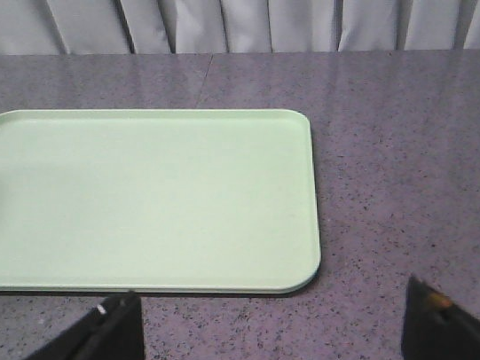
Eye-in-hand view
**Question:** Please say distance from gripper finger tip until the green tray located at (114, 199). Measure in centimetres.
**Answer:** 32.4 centimetres

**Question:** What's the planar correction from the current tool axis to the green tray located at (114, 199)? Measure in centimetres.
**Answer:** 14.2 centimetres left; 7.0 centimetres down

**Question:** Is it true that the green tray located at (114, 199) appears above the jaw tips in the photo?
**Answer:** yes

